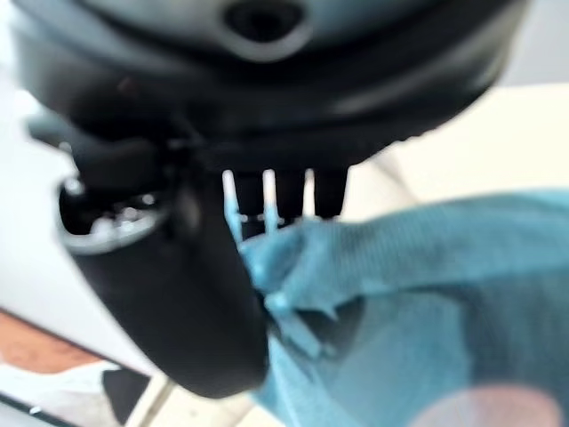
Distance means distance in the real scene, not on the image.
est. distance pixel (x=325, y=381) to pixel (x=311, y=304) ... 2.6 cm
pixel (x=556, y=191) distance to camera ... 8.9 cm
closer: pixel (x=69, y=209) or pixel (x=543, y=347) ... pixel (x=69, y=209)
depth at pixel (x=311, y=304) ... 8.8 cm
